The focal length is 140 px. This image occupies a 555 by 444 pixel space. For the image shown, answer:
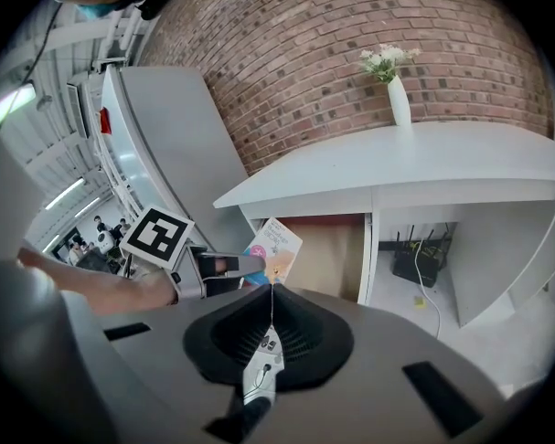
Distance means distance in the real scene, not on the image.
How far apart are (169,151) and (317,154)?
22.94 inches

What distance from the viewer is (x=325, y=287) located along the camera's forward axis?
32.8 centimetres

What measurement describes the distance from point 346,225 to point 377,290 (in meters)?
0.674

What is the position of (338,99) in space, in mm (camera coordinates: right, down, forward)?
(278, -549, 479)

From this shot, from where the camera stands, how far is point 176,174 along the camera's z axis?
495mm

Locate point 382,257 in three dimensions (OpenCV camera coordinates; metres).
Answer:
(0.709, 0.236, 0.807)

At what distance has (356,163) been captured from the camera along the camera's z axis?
0.653 feet

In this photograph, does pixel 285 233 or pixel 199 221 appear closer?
pixel 285 233

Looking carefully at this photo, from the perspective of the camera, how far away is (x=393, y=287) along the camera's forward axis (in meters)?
0.667

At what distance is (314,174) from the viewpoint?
0.225 metres

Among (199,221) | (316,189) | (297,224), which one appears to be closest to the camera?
(316,189)

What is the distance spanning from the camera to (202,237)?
1.923 feet

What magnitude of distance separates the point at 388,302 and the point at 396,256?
311mm

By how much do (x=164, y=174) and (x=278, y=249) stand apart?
0.544 m

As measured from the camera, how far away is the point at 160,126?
0.411 metres

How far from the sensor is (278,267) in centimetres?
24.6

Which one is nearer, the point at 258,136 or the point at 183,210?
the point at 183,210
